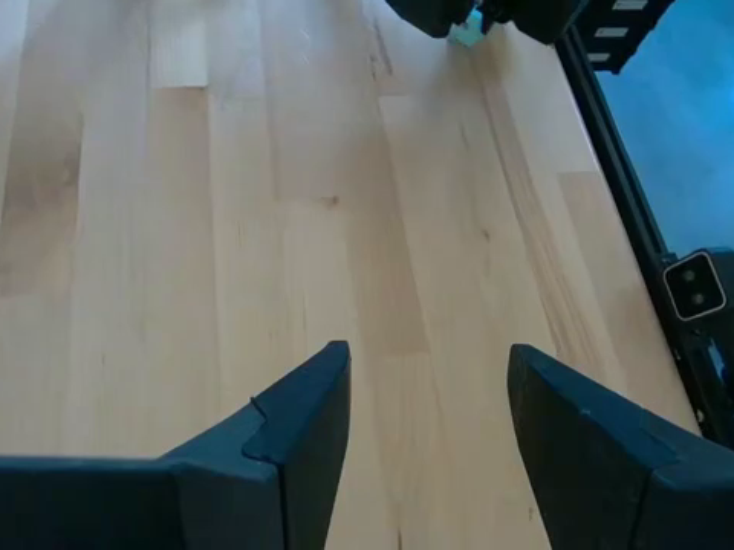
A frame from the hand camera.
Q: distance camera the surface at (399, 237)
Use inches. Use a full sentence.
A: From the viewpoint of this photo, the surface at (399, 237) is 15.2 inches away.
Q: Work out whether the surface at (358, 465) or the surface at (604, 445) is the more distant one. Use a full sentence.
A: Between the surface at (604, 445) and the surface at (358, 465), the one that lies farther from the camera is the surface at (358, 465).
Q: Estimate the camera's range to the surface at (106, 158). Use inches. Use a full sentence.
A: The z-distance from the camera to the surface at (106, 158) is 15.2 inches.
